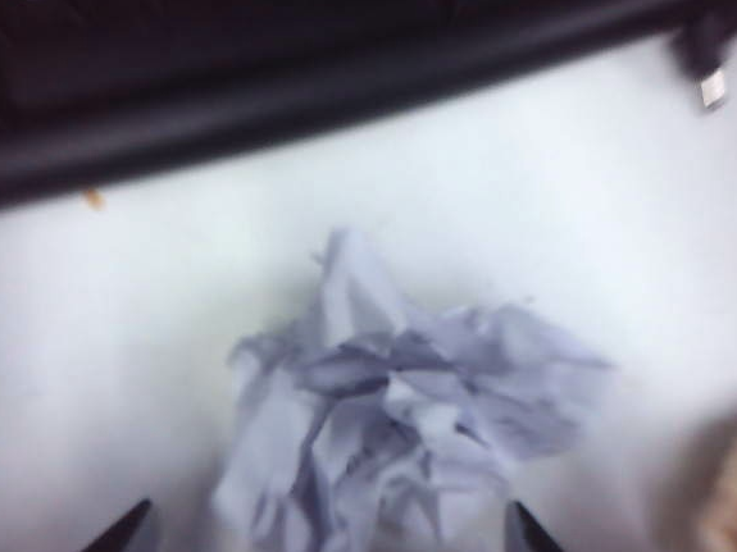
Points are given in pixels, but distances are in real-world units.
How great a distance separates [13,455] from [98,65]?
3.64 inches

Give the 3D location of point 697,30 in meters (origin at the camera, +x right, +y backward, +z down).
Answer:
(0.094, -0.164, -0.071)

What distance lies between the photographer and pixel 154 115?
144 millimetres

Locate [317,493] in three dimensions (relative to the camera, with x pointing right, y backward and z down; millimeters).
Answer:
(-10, -112, 42)

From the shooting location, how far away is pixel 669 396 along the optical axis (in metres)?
0.141

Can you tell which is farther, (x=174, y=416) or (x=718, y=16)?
(x=718, y=16)

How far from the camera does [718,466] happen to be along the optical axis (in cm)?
13.6

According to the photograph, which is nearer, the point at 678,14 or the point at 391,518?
the point at 391,518

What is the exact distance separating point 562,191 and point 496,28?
0.048 m

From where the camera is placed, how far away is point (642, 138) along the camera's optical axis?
0.166 metres

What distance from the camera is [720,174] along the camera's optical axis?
16.3 centimetres

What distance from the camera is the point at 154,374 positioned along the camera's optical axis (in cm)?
13.9

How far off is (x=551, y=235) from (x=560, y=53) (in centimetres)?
5.3

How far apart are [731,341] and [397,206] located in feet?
0.302

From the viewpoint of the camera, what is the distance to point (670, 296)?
150 millimetres

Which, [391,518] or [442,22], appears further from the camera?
[442,22]

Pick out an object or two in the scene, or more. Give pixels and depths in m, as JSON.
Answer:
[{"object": "bluish paper ball", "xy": [401, 434], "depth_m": 0.116}]

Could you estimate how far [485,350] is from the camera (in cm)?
11.9
